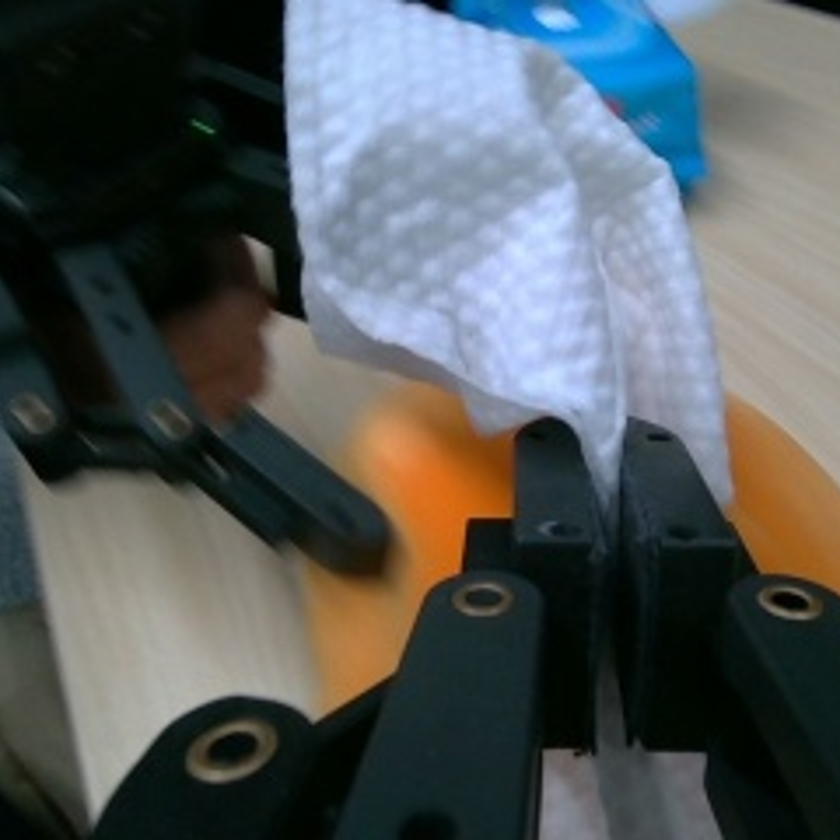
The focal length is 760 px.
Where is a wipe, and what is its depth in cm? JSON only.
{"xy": [491, 211], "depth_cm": 10.0}
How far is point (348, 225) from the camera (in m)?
0.100
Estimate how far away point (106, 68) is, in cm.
15.7
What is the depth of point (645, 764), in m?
0.083
